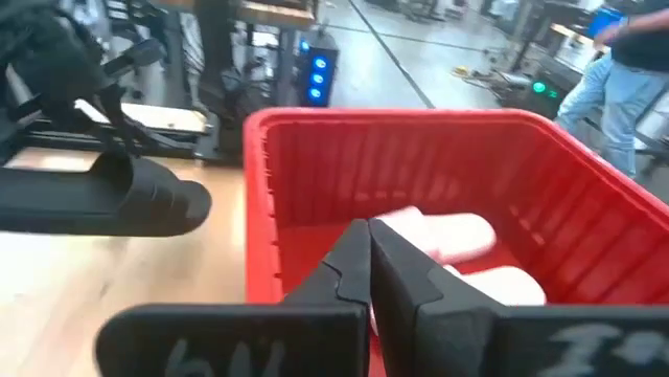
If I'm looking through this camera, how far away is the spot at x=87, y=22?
approximately 31 cm

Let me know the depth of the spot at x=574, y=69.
approximately 314 cm

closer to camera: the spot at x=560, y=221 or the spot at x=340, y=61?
the spot at x=560, y=221

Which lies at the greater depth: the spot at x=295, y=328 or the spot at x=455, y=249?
the spot at x=455, y=249

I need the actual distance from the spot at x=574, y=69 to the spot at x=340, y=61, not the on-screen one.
approximately 236 cm

